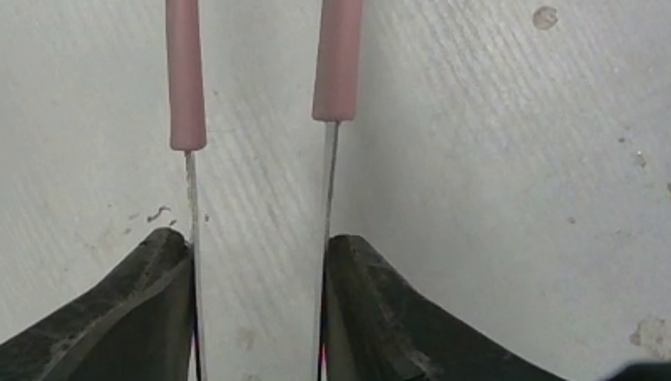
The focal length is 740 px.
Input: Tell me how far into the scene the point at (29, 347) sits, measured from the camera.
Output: It's 3.3 inches away.
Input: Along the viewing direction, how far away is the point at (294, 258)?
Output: It's about 9.0 inches away.
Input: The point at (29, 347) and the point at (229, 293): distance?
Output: Close to 5.9 inches.
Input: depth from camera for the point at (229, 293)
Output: Around 9.1 inches.
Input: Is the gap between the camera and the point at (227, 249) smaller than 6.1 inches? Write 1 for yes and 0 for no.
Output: 0
